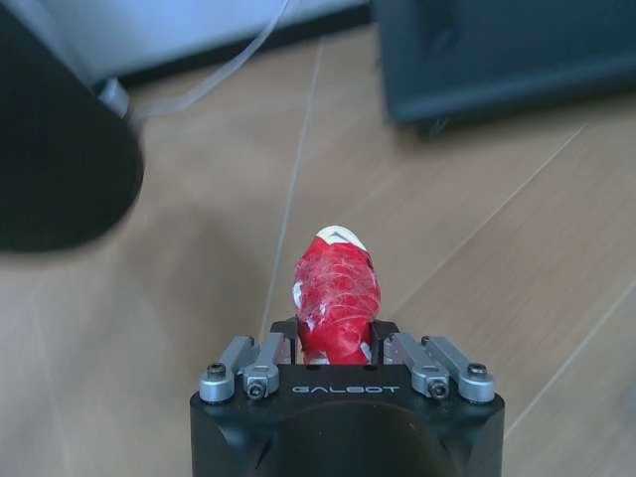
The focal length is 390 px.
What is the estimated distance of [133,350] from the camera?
1.703 feet

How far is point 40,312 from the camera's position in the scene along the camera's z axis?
64.0 centimetres

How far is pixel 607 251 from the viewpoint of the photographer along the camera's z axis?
0.390 meters

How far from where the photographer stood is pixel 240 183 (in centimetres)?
67.6

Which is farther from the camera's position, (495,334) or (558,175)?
(558,175)

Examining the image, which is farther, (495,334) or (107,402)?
(107,402)

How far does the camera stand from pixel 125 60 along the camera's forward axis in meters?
1.064

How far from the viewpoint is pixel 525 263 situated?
0.411 metres

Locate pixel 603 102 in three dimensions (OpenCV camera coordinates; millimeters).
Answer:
(376, -180, 499)

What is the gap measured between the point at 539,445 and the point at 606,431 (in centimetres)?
5.0

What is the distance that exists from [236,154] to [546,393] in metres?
0.611

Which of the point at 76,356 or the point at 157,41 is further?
the point at 157,41

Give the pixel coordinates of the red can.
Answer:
(336, 294)

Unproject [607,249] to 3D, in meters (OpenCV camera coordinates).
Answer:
(0.299, 0.008, 0.391)

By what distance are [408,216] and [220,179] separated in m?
0.363

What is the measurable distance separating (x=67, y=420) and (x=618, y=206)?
691mm

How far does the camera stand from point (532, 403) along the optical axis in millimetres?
327

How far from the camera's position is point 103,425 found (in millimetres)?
459
